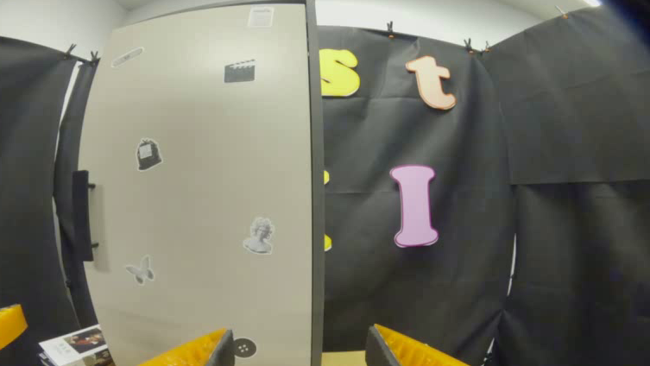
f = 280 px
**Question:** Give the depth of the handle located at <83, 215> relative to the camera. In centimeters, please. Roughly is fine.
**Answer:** 29 centimetres

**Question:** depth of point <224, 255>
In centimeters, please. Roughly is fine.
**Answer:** 31 centimetres

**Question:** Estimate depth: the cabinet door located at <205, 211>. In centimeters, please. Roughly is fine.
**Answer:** 32 centimetres

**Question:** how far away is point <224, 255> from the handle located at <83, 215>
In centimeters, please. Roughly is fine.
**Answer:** 24 centimetres

